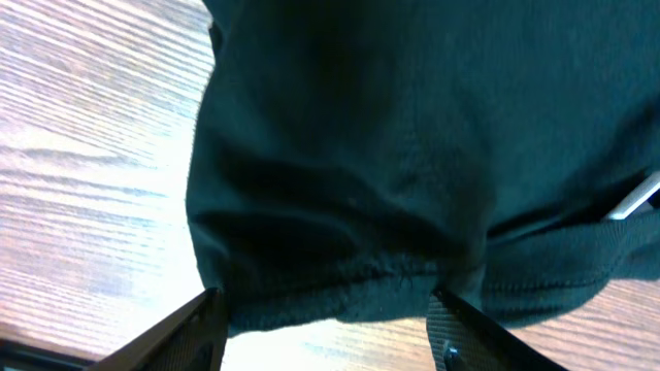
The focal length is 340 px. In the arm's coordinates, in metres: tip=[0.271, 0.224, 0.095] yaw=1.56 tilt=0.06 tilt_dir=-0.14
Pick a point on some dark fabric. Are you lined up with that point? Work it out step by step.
Dark fabric: pixel (418, 124)
Where the gripper would land: (329, 182)
Gap right in the picture ≈ 0.041 m
Gap up in the picture ≈ 0.028 m
Picture right, in the arm's axes = (cos(yaw), sin(yaw)) = (cos(1.56), sin(1.56)) = (0.011, 1.000)
Picture up, in the arm's axes = (-sin(yaw), cos(yaw)) = (-1.000, 0.011)
Move = gap right × picture right + gap up × picture up = 0.041 × (0.011, 1.000) + 0.028 × (-1.000, 0.011) = (-0.028, 0.041) m
Target = tip + move = (0.271, 0.224) + (-0.028, 0.041) = (0.243, 0.265) m
Distance to move = √((-0.028)² + 0.041²) = 0.050 m
Lined up (within 0.02 m)? 0.050 ≥ 0.02, so no
